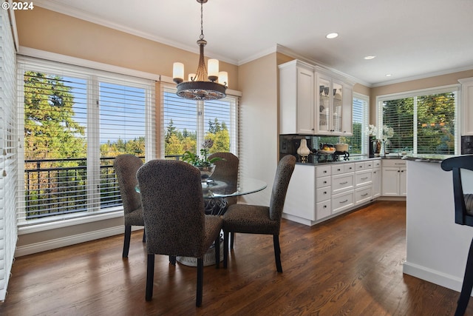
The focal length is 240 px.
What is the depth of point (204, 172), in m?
2.340
